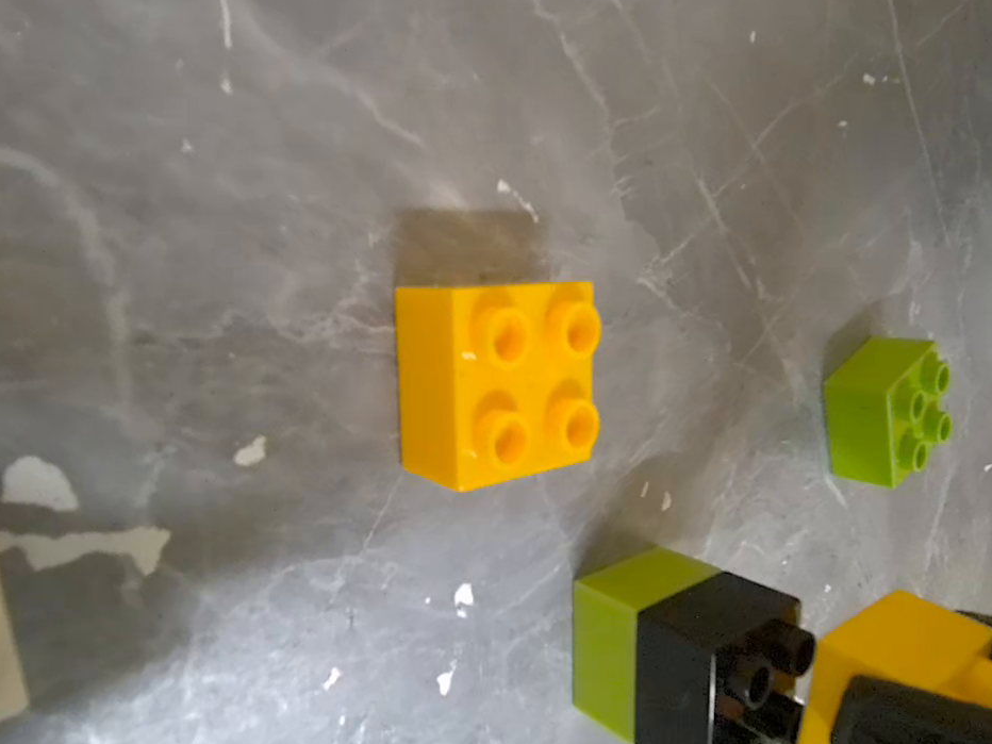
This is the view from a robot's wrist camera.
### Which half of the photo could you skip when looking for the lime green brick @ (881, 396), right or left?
left

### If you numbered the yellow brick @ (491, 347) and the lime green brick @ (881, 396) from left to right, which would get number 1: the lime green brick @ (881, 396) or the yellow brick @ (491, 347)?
the yellow brick

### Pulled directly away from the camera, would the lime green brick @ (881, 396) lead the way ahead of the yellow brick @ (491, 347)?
yes

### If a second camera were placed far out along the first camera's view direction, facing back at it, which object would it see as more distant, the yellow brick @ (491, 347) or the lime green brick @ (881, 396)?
the yellow brick

